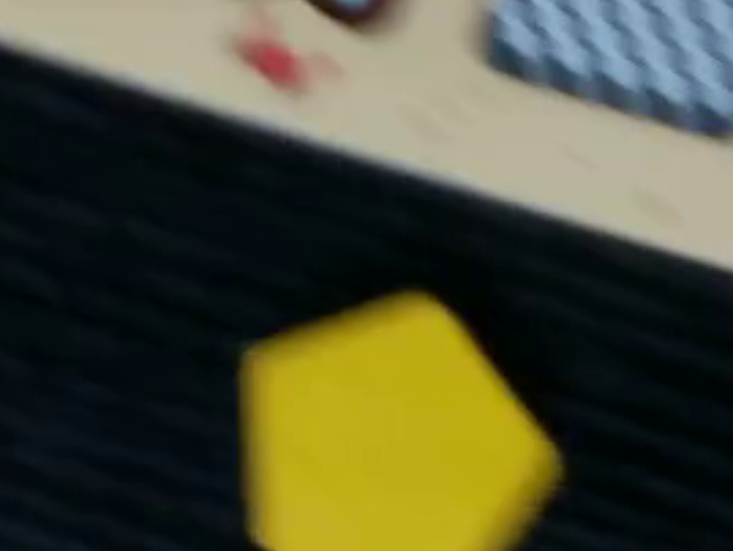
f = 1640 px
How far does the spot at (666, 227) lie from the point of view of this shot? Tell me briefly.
195 millimeters from the camera.
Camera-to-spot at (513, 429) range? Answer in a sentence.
It's about 188 millimeters away.
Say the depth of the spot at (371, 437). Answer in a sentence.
I'd say 189 millimeters.
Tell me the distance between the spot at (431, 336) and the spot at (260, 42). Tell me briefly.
Roughly 40 millimeters in a straight line.
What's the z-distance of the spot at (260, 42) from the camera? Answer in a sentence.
Its depth is about 194 millimeters.
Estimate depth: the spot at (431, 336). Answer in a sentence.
The depth is 188 millimeters.
